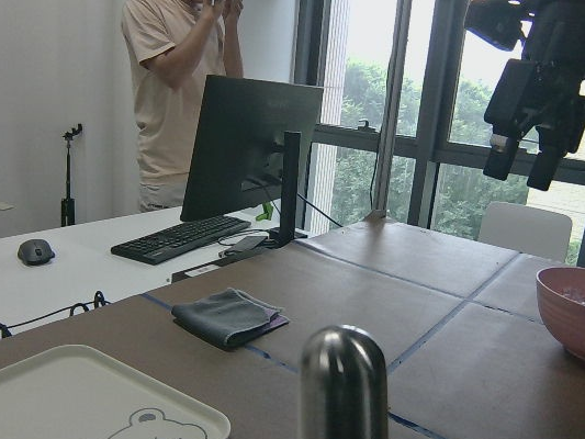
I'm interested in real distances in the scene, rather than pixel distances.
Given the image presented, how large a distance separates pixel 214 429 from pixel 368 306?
1.288 feet

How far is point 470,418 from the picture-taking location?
0.571 metres

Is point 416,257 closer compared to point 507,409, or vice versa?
point 507,409

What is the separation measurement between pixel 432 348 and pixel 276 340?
0.735 ft

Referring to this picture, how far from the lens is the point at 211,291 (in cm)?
85.7

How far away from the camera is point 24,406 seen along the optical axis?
53.3cm

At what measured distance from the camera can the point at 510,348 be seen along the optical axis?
74.3 cm

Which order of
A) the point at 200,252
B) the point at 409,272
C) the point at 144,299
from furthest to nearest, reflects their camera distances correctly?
the point at 200,252, the point at 409,272, the point at 144,299

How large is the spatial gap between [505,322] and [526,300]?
13.0 centimetres

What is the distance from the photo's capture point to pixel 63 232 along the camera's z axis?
1424 mm

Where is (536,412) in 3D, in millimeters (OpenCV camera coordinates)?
(285, 226, 592)

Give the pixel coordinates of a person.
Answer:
(175, 66)

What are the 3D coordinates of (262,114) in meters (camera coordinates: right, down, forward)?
(-0.071, -0.251, 1.223)

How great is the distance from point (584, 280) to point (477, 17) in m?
0.528

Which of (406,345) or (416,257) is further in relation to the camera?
(416,257)

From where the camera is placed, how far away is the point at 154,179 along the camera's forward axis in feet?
6.218

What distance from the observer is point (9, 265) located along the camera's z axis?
116.2cm

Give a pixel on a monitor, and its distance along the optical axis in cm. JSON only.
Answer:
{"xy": [250, 149], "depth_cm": 122.4}

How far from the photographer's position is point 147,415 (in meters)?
0.533
